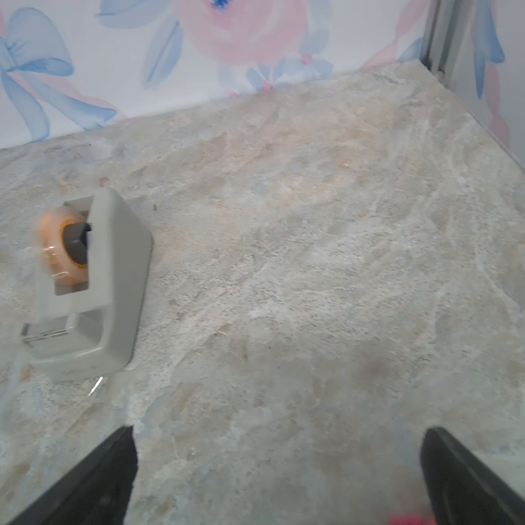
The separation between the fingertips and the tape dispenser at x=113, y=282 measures 152 mm.
